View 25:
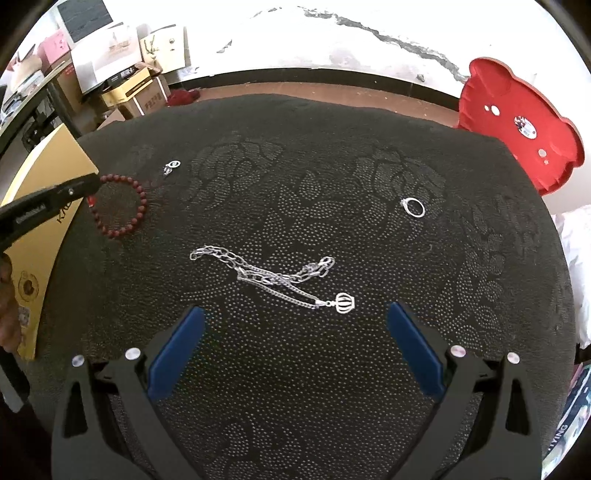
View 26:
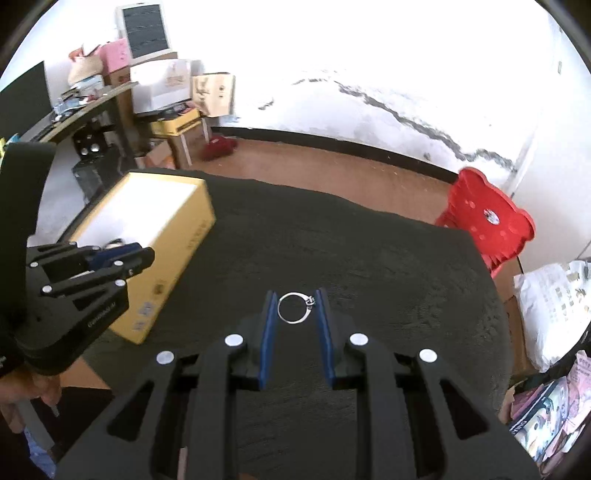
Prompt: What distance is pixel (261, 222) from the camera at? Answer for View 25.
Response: 17.1 cm

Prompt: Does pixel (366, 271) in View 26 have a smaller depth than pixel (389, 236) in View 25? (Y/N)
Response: N

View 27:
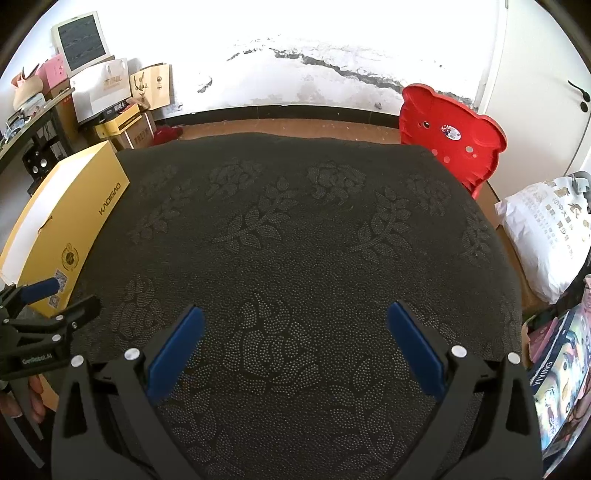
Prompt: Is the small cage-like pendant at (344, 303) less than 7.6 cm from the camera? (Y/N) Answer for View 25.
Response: N

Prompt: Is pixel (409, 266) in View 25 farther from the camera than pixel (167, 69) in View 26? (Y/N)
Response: N

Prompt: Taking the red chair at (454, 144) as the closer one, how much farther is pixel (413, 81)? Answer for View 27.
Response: 61.6 cm

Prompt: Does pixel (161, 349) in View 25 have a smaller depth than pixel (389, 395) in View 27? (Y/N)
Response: Y

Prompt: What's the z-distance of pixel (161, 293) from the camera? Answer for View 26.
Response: 33.0 cm

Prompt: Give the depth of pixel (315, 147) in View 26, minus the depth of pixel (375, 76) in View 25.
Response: 56.2 cm

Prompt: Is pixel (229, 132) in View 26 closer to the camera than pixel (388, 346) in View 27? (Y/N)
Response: N

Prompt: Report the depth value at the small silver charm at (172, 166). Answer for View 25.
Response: 21.1 cm

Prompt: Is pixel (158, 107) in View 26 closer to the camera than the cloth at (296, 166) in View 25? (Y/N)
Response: N

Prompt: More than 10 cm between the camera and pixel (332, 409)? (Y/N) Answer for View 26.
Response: Y

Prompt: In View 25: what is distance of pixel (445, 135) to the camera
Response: 22.0 cm

